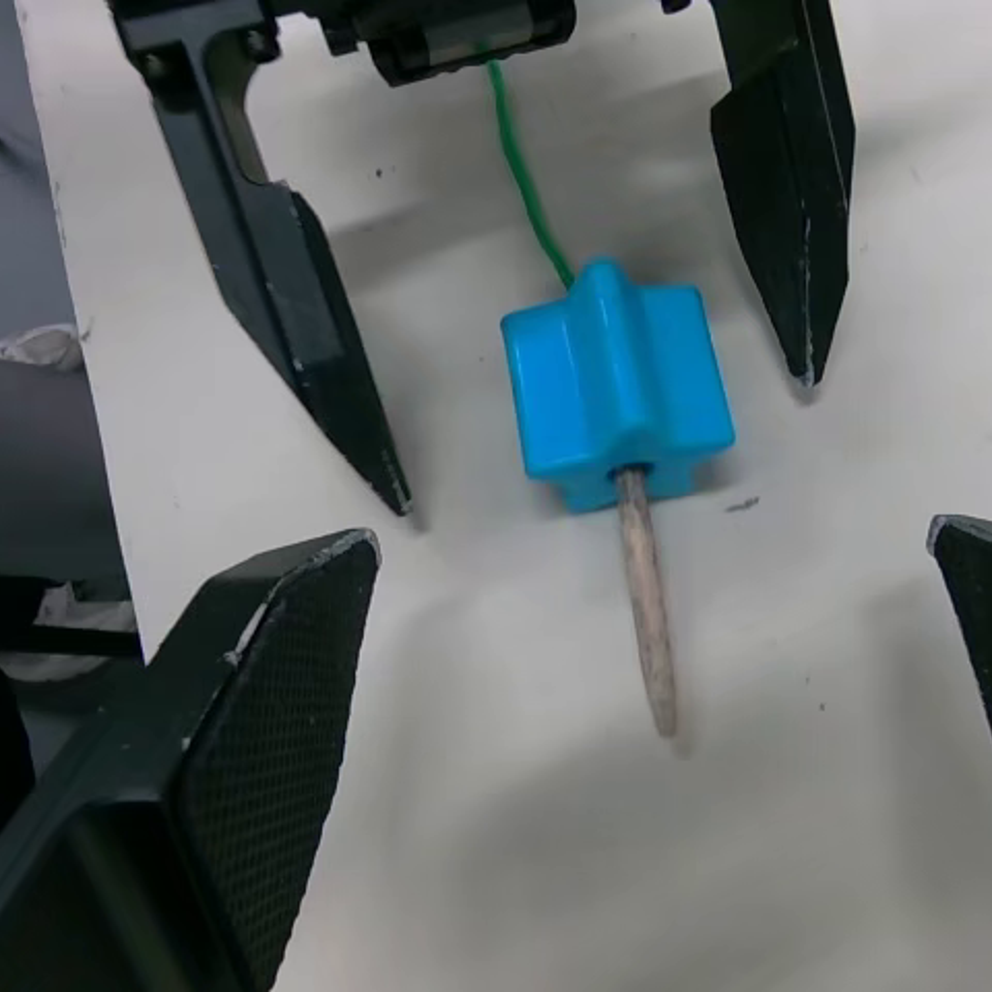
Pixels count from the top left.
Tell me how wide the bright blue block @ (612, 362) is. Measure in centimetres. Approx. 3.2 centimetres
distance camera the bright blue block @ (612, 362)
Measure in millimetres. Approx. 121 millimetres
